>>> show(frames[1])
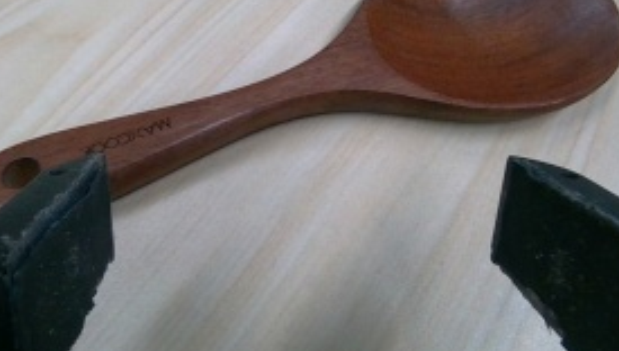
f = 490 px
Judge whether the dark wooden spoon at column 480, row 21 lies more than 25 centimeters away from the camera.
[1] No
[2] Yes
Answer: [1] No
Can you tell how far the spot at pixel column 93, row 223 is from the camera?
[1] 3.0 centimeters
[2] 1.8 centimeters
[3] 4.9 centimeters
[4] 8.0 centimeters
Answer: [4] 8.0 centimeters
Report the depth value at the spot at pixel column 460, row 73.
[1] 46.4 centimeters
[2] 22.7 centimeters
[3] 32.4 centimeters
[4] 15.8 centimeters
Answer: [4] 15.8 centimeters
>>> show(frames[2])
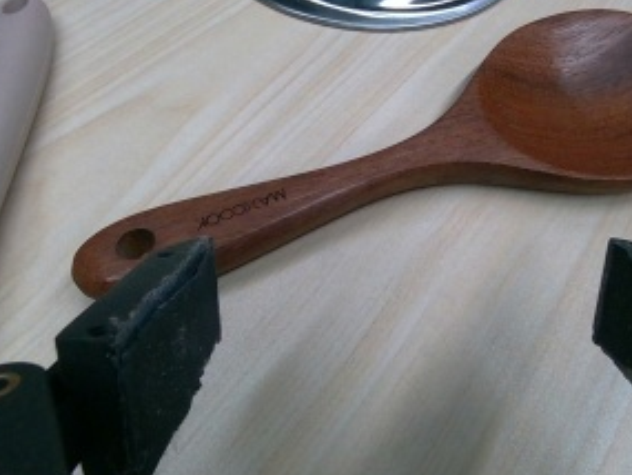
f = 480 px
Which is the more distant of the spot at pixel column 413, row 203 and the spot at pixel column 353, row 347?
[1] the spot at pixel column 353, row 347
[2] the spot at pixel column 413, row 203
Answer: [2] the spot at pixel column 413, row 203
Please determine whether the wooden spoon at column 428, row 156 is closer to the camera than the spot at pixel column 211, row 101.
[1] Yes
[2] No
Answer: [1] Yes
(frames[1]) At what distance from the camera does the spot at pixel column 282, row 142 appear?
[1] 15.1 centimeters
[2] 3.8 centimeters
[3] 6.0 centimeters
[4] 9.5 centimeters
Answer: [1] 15.1 centimeters
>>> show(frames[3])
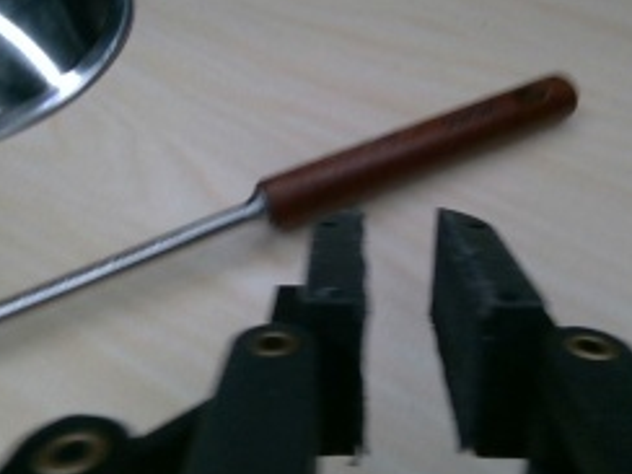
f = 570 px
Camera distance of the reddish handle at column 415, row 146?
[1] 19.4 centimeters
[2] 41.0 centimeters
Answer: [1] 19.4 centimeters
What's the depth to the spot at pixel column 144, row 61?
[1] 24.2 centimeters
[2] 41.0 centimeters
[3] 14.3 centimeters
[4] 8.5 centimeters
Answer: [1] 24.2 centimeters
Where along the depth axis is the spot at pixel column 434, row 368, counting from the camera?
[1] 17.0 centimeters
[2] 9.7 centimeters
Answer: [1] 17.0 centimeters
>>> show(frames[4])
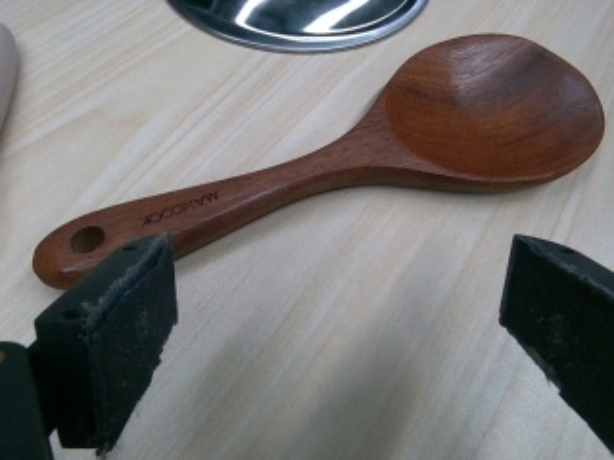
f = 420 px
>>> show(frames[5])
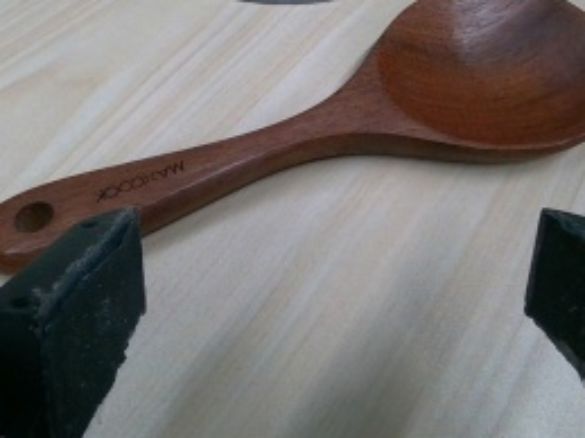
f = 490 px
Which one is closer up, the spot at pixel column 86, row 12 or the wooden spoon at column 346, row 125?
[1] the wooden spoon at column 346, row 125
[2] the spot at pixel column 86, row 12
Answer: [1] the wooden spoon at column 346, row 125
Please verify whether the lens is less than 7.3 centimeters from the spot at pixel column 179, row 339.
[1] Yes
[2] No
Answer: [2] No
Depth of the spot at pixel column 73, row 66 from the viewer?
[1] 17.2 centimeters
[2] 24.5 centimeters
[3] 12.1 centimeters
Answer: [1] 17.2 centimeters
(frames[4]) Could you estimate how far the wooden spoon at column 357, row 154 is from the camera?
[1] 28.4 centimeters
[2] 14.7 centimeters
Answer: [2] 14.7 centimeters
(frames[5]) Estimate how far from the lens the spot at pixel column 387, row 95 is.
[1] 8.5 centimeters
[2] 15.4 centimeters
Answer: [2] 15.4 centimeters
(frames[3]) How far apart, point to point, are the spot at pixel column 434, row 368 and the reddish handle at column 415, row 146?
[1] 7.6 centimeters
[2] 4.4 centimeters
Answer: [1] 7.6 centimeters
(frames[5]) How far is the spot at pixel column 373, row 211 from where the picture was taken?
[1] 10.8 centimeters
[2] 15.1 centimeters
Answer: [2] 15.1 centimeters
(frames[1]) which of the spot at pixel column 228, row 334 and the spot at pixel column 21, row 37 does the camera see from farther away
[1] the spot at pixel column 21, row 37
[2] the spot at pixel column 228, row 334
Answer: [1] the spot at pixel column 21, row 37
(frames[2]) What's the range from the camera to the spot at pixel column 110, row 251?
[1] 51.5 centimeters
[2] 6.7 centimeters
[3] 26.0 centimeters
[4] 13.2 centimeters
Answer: [4] 13.2 centimeters
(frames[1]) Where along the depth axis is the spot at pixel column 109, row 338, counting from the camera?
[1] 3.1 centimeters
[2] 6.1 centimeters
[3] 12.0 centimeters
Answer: [3] 12.0 centimeters
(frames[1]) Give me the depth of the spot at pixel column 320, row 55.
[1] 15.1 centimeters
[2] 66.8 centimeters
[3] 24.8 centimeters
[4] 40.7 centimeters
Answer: [1] 15.1 centimeters
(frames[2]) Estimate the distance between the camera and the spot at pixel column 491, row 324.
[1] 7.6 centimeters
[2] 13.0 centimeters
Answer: [2] 13.0 centimeters
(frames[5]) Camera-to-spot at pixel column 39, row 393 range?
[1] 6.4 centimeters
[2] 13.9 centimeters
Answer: [1] 6.4 centimeters
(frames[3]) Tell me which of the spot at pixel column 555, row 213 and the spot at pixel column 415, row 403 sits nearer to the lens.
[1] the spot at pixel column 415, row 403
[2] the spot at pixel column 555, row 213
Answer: [1] the spot at pixel column 415, row 403
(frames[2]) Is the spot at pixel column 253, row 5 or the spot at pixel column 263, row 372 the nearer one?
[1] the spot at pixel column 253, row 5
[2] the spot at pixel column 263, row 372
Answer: [2] the spot at pixel column 263, row 372
